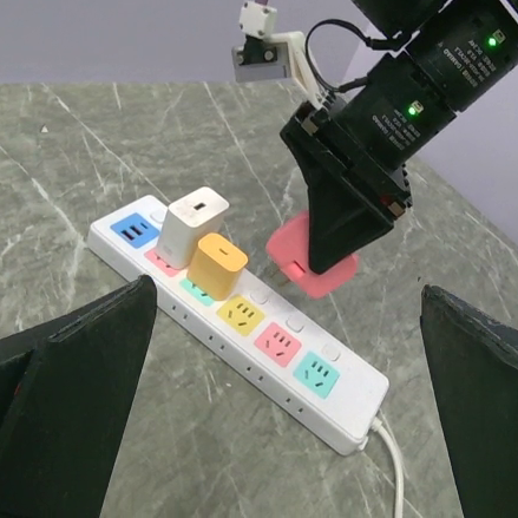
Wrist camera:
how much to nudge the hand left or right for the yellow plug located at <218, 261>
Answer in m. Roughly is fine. left: 0.07
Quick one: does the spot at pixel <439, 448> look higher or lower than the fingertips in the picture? lower
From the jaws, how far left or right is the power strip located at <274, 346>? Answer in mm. left: 22
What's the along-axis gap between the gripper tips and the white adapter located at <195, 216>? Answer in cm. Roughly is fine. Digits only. 18
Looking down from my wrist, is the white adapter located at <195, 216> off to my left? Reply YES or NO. YES
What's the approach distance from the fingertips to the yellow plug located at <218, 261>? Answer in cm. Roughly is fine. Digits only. 15
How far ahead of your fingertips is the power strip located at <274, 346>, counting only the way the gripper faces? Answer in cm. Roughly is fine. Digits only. 10
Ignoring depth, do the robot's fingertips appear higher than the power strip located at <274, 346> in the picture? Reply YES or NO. YES
